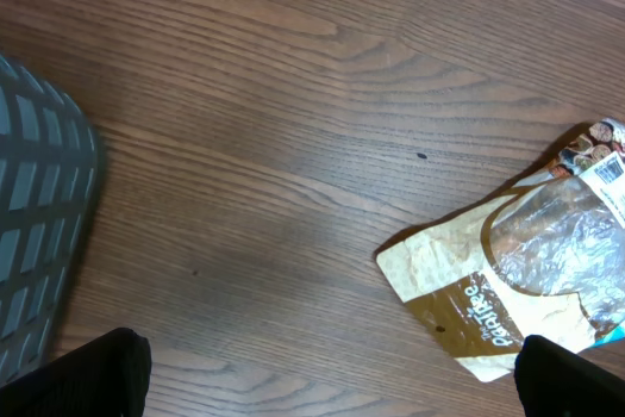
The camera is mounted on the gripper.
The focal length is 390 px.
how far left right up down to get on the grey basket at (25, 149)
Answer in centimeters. Left: 14.5 centimeters; up: 2.0 centimeters.
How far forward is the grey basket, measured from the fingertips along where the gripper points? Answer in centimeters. About 10.6 centimeters.
